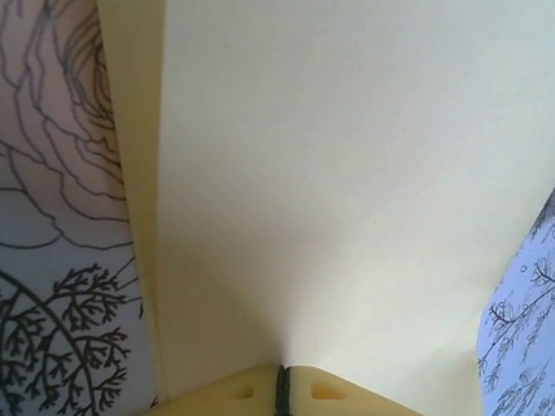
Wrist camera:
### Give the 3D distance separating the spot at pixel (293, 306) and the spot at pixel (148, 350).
2.8 cm

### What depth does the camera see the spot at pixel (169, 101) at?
6.0 cm

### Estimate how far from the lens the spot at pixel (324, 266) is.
9.0 cm

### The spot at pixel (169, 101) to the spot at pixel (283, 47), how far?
1.7 cm

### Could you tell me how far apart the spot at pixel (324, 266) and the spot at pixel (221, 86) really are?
4.0 cm

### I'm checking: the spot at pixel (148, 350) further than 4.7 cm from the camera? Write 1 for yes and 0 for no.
1

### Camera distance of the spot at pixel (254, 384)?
8.2 cm

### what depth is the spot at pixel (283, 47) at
6.6 cm

